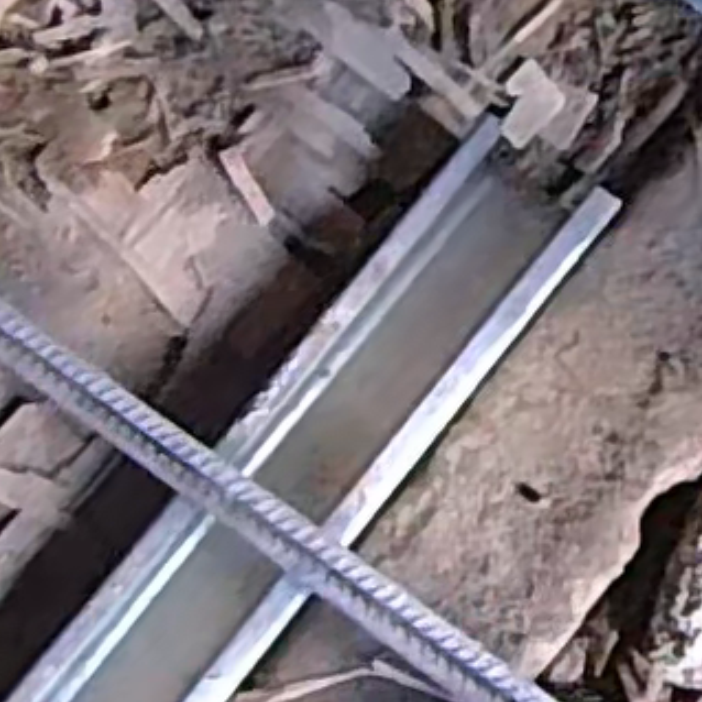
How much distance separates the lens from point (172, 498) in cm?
57.9

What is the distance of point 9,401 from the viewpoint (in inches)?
24.03

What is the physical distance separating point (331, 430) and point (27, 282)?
16.2 cm

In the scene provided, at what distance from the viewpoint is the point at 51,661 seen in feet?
1.841

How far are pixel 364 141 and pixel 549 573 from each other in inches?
8.69

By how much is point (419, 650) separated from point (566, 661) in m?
0.107

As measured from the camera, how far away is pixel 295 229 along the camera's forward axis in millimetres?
631

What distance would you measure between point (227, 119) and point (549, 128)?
0.160 m

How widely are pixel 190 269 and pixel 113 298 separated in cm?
3.9

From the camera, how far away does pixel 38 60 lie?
63.8 cm

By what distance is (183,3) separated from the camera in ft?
2.150

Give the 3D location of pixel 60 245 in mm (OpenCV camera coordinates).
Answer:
(-139, -50, 629)

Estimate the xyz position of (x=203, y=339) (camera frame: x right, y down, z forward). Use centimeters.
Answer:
(-7.0, -0.5, 62.0)

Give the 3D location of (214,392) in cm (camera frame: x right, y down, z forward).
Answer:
(-6.4, 2.0, 61.5)

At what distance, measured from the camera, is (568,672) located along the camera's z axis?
0.625 meters

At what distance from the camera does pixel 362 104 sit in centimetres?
63.9

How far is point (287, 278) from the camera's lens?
627 mm

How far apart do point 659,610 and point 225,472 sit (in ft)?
0.700
